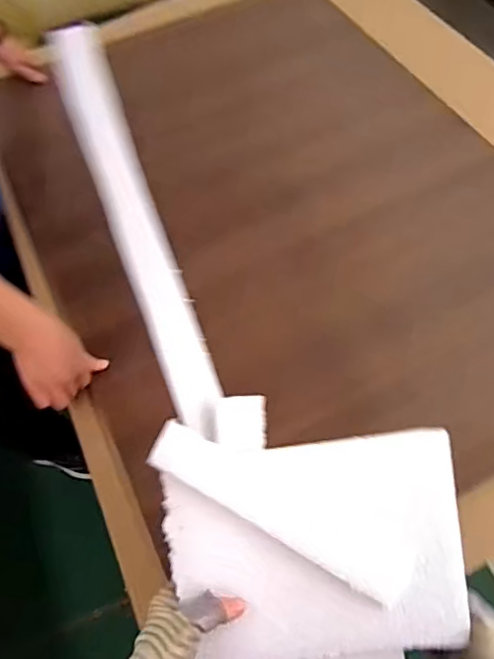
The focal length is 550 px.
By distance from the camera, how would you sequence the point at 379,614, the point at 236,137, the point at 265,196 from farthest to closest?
the point at 236,137 > the point at 265,196 > the point at 379,614

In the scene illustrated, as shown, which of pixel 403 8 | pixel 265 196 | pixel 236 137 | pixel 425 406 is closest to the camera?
pixel 425 406

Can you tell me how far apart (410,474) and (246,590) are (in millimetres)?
177

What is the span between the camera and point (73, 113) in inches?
23.94

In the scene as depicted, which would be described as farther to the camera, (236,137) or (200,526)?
(236,137)

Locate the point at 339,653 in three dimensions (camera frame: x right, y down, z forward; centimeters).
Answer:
(8.2, 28.7, 48.0)

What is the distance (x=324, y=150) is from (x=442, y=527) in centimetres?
71.3

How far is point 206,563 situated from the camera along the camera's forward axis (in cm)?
47.9

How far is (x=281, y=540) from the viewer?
481 millimetres

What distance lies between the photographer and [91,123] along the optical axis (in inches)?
23.58

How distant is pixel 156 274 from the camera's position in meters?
0.551

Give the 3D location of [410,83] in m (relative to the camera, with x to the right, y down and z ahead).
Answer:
(0.322, -0.484, 1.070)

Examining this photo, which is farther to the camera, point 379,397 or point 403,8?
point 403,8

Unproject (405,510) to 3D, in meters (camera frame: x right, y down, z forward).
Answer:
(0.142, 0.162, 0.483)

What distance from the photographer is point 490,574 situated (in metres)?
1.281

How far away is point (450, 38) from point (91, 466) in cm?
108.8

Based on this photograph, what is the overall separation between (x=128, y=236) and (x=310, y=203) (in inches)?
16.08

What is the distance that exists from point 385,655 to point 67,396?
488 mm

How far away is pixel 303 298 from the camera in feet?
2.552

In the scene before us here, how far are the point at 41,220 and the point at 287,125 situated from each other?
482mm

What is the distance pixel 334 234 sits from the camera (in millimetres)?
823

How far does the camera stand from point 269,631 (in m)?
0.480

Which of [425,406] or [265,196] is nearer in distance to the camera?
[425,406]
